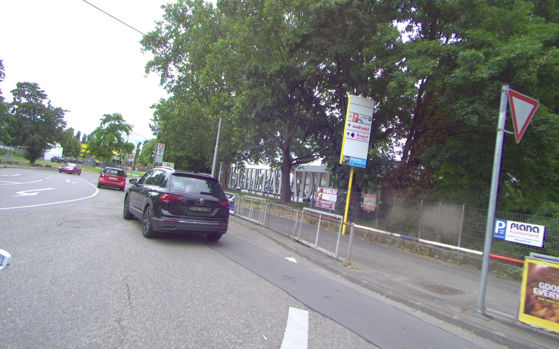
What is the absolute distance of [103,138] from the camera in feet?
210

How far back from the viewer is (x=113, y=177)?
19835mm

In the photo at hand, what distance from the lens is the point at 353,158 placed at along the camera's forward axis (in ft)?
35.1

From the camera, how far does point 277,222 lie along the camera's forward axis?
1258 centimetres

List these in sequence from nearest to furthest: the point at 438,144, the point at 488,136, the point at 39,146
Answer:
the point at 488,136 < the point at 438,144 < the point at 39,146

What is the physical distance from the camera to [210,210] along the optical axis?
20.9 ft

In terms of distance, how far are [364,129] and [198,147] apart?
25.7m

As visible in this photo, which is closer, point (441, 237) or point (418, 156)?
point (441, 237)

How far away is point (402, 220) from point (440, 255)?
1.62 metres

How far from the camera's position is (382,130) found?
15750mm

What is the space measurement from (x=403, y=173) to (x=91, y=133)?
67.5m

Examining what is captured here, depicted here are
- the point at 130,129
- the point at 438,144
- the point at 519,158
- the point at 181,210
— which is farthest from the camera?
the point at 130,129

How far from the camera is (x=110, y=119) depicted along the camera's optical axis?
6134 cm

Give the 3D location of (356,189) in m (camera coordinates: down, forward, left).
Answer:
(0.32, 13.10, -3.44)

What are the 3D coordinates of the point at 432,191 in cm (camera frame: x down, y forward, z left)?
(38, 1219, -644)

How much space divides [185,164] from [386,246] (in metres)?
33.6

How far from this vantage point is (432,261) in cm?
814

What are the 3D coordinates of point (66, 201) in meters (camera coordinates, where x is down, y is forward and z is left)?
(0.67, 10.51, 7.83)

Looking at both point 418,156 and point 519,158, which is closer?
point 519,158

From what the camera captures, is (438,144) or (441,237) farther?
(438,144)

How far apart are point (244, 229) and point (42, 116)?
4899 cm

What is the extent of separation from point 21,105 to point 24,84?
3.81 metres

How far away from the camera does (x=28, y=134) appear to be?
42.2m
